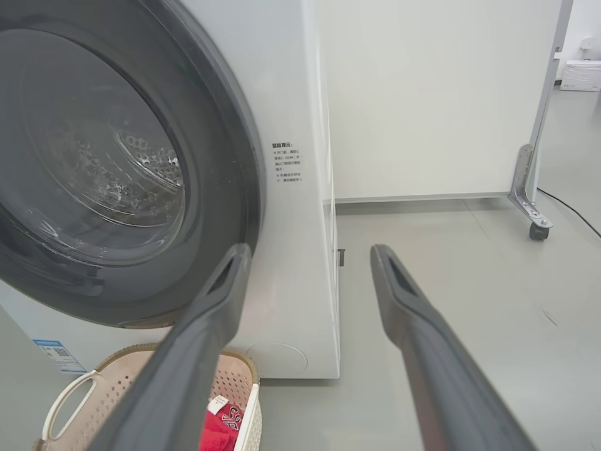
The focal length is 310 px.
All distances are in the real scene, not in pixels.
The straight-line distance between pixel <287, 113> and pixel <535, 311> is 26.0in.
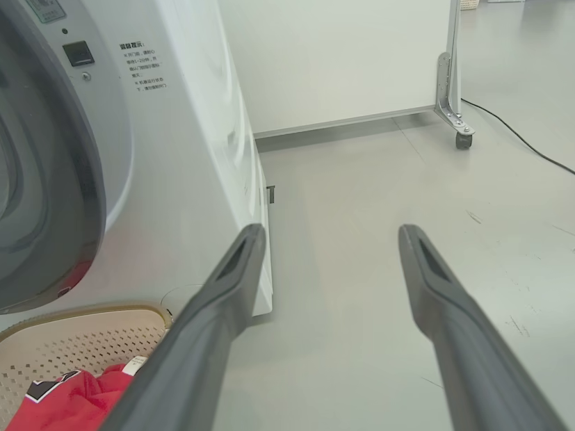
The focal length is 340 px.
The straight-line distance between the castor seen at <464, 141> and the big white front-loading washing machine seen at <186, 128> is 30.7in.
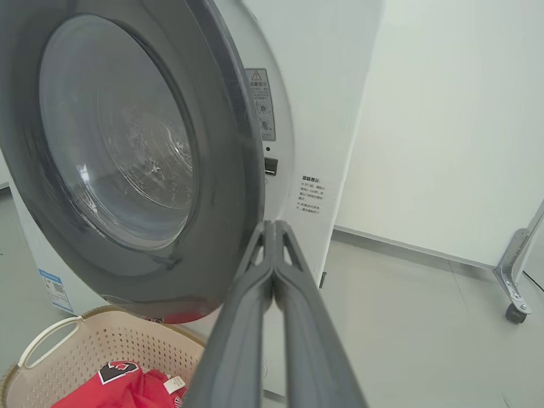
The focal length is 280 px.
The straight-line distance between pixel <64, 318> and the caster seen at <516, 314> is 45.2in.
